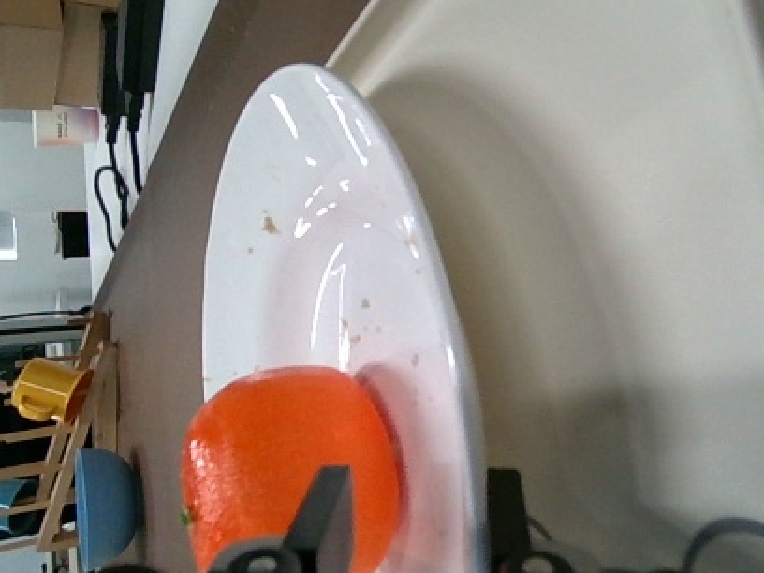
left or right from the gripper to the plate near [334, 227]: left
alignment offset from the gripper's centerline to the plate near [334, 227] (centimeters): left: 3.6; up: 5.6
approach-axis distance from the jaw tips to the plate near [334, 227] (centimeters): 10.2
